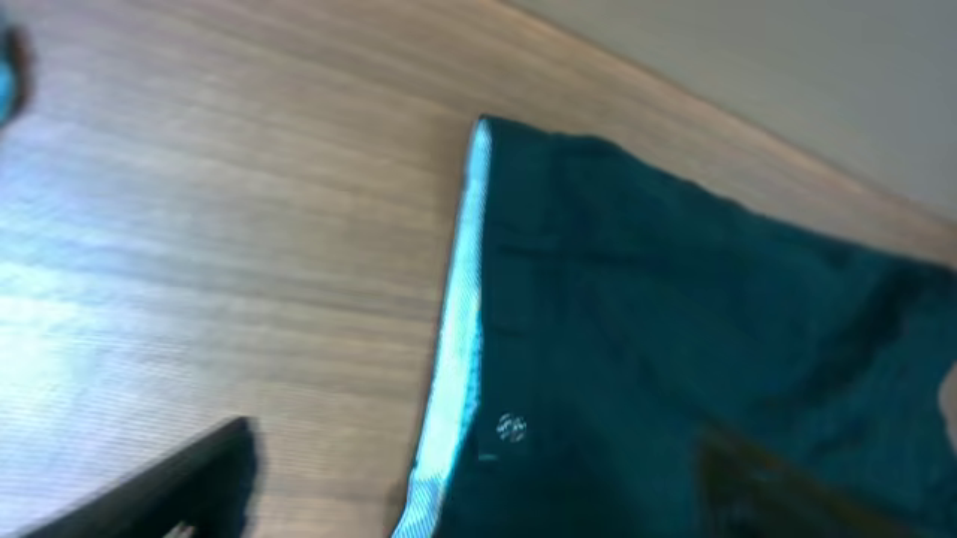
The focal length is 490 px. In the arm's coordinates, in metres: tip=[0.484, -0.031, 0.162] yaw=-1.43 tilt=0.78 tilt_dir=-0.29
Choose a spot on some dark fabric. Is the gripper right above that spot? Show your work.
Dark fabric: at (682, 316)
Spot straight below the gripper: (347, 406)
Gap right in the image: about 0.224 m
Gap up in the image: about 0.060 m
Image right, in the arm's axes = (cos(yaw), sin(yaw)) = (cos(-1.43), sin(-1.43)) = (0.140, -0.990)
Image up, in the arm's axes = (-sin(yaw), cos(yaw)) = (0.990, 0.140)
Move = gap right * image right + gap up * image up = 0.224 * (0.140, -0.990) + 0.060 * (0.990, 0.140) = (0.091, -0.213) m
Goal = tip + move = (0.484, -0.031) + (0.091, -0.213) = (0.575, -0.244) m
Length of the move = sqrt(0.091^2 + (-0.213)^2) = 0.232 m
Lined up (within 0.02 m)? 0.232 >= 0.02, so no
